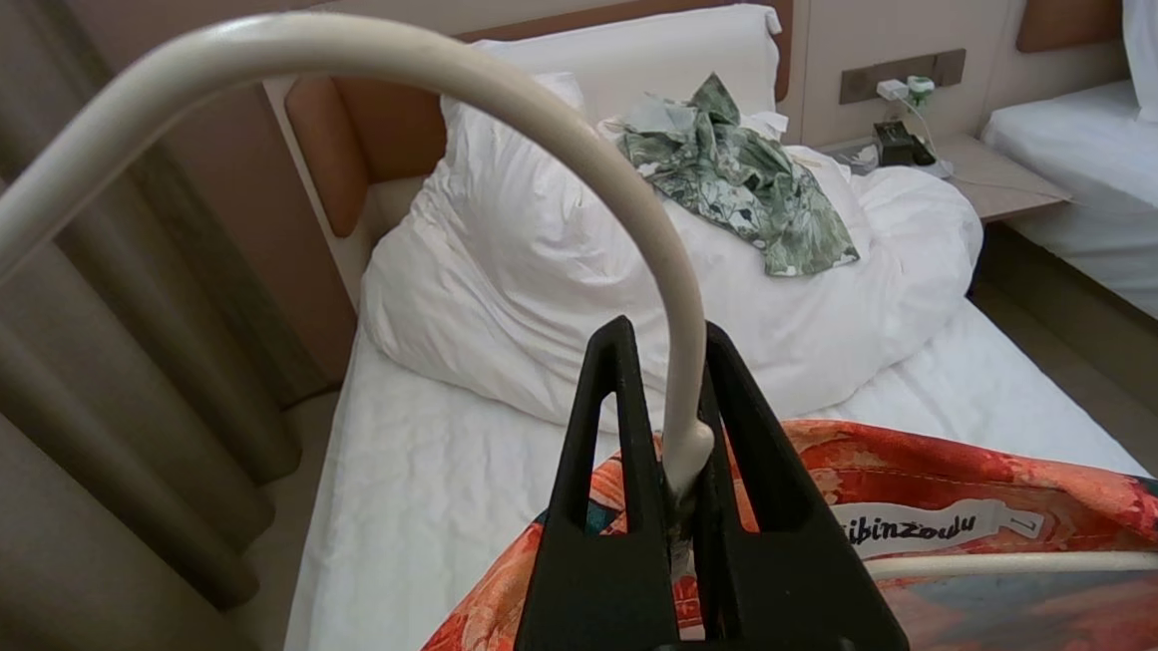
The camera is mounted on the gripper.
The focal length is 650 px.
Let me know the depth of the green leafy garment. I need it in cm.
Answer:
95.6 cm
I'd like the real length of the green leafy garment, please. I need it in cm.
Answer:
38.6 cm
